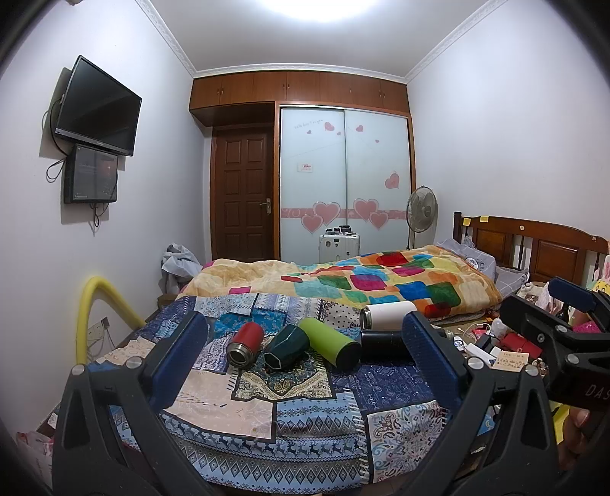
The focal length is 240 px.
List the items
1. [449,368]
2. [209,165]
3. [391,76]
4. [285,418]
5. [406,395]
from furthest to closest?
1. [209,165]
2. [391,76]
3. [406,395]
4. [285,418]
5. [449,368]

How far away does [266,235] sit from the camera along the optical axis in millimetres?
2975

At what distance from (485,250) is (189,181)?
2.916 meters

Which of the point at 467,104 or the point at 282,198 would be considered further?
the point at 282,198

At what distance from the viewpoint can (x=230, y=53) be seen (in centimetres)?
174.6

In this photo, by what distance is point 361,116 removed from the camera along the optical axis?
2259mm

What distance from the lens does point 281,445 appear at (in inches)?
9.17

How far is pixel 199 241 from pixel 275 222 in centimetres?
108.2

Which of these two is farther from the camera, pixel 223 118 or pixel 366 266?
pixel 223 118

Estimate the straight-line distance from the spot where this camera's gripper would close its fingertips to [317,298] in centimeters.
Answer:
71.9

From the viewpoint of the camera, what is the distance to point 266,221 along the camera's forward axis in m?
2.952

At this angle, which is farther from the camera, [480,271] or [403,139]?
[403,139]

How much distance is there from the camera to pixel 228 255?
3002 millimetres

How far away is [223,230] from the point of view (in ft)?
9.681

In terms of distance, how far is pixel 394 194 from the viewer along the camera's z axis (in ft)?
7.876

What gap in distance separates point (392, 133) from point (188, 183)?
237.1 cm

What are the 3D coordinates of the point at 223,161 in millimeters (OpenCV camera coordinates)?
(-1077, -1101, 2819)

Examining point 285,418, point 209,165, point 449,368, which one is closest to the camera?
point 449,368

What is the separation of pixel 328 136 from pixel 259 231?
1451mm

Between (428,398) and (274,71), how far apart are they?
2915 millimetres

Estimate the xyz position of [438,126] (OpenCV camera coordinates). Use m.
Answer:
(1.277, -1.145, 1.776)

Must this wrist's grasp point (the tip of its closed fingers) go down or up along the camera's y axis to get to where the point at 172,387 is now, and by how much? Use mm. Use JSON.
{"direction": "down", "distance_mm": 19}

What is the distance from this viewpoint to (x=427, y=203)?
6.249 feet

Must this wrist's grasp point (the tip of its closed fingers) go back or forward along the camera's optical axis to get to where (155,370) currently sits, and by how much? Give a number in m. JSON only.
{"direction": "back", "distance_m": 0.070}

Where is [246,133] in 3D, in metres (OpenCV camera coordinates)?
(-0.779, -1.480, 2.785)

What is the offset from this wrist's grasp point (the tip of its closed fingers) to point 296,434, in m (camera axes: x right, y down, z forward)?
(-0.014, 0.234, 0.123)

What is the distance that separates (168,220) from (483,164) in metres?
2.677
